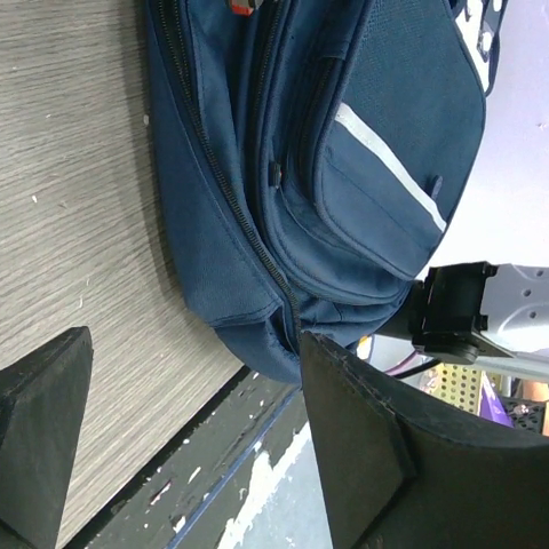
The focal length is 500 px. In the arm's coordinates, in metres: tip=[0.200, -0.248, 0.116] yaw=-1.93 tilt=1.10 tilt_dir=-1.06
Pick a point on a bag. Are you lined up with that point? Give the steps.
Bag: at (318, 97)
Where the gripper would land, going straight down: (5, 299)
Error right in the picture ~ 0.121 m
Error up in the picture ~ 0.093 m
Picture right, in the arm's axes = (cos(yaw), sin(yaw)) = (cos(-1.93), sin(-1.93)) = (-0.352, -0.936)
Picture up, in the arm's axes = (-sin(yaw), cos(yaw)) = (0.936, -0.352)
Move = error right * picture right + error up * picture up = 0.121 * (-0.352, -0.936) + 0.093 * (0.936, -0.352) = (0.044, -0.146) m
New position = tip + move = (0.200, -0.248) + (0.044, -0.146) = (0.244, -0.394) m
Distance to move = sqrt(0.044**2 + (-0.146)**2) = 0.152 m
Lined up (within 0.02 m)? 0.152 >= 0.02, so no
